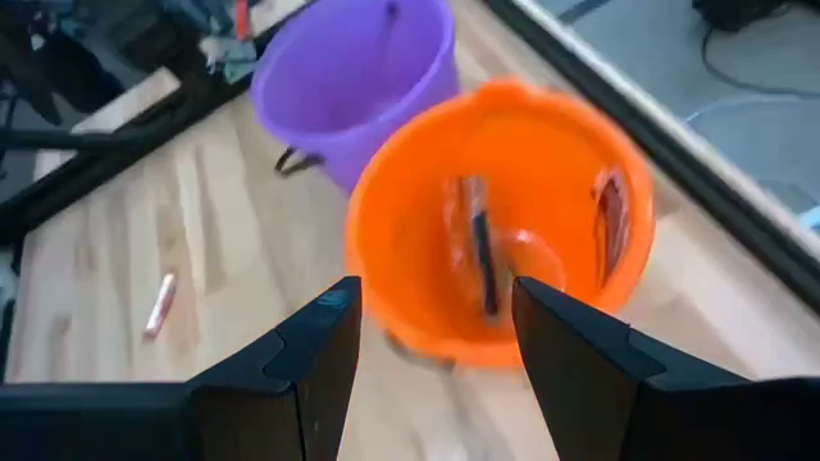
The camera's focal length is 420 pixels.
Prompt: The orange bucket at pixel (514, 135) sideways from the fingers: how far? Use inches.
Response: Just about 2.3 inches to the right.

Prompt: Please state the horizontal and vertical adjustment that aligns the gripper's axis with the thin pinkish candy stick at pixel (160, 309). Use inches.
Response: You'd move 11.1 inches to the left and 7.4 inches down.

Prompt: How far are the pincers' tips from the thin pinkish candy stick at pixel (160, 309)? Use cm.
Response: 45.0 centimetres in a straight line.

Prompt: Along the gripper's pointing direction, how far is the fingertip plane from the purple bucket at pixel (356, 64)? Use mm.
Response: Close to 361 millimetres.

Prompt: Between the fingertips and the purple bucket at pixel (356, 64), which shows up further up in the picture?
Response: The purple bucket at pixel (356, 64) is further up in the picture.

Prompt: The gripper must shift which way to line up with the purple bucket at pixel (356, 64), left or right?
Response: Left!

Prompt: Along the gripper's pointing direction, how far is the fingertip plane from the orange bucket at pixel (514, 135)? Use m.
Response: Close to 0.184 metres.

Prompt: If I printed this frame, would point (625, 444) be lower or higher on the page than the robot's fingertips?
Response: In the frame, point (625, 444) appears lower than the robot's fingertips.

